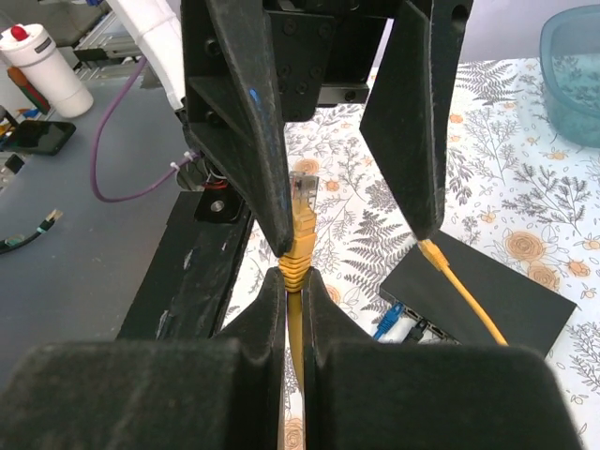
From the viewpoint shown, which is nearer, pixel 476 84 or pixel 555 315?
pixel 555 315

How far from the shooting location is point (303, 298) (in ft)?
0.367

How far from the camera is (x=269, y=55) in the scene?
11.5cm

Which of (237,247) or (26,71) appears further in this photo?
(26,71)

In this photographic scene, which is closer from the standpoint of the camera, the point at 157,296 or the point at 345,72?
the point at 345,72

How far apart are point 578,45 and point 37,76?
0.941m

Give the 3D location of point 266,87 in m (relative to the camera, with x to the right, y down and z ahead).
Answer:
(-0.010, -0.044, 0.114)

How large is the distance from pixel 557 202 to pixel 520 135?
12.2 cm

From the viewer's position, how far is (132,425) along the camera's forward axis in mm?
30

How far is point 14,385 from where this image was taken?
0.107ft

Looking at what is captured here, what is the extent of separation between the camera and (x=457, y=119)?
555mm

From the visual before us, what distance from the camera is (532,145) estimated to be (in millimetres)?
499

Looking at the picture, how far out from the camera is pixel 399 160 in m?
0.150

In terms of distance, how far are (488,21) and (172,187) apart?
1.955 feet

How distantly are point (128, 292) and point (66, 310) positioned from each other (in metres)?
0.090

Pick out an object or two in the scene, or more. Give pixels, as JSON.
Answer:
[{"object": "yellow plug", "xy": [304, 201]}]

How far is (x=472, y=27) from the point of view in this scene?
62.9cm

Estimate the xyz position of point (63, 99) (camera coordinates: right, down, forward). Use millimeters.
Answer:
(-480, -262, 738)
